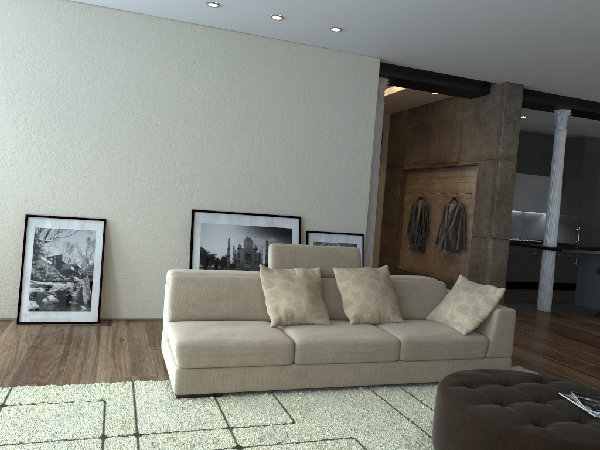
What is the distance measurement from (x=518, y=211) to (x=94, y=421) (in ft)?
31.4

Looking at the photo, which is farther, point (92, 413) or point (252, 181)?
point (252, 181)

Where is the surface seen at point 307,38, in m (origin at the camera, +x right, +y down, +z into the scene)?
(0.08, -1.94, 5.40)

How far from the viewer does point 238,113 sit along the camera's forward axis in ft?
17.8

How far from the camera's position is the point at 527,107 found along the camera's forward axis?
7414 mm

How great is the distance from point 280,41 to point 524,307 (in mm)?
5187

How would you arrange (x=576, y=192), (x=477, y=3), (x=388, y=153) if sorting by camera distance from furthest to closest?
(x=576, y=192) > (x=388, y=153) > (x=477, y=3)

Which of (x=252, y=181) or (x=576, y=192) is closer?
(x=252, y=181)

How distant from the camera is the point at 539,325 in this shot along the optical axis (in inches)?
253

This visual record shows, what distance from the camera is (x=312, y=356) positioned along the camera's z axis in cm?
345

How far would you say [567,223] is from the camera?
1022 centimetres

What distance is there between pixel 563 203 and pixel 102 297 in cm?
897

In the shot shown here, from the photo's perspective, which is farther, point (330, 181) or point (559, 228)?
point (559, 228)

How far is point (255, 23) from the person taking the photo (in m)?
5.08

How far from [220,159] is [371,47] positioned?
2.01 meters

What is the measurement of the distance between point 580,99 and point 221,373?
6581 mm

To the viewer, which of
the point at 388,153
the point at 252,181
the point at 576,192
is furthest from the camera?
the point at 576,192

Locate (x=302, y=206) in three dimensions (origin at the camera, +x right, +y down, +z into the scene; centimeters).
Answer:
(3, -20, 572)

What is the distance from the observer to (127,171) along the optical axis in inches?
200

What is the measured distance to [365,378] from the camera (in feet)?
11.8

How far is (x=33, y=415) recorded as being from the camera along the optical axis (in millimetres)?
2823

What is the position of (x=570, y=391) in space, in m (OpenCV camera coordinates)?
(1.49, 0.92, 2.86)

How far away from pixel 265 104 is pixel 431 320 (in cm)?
280
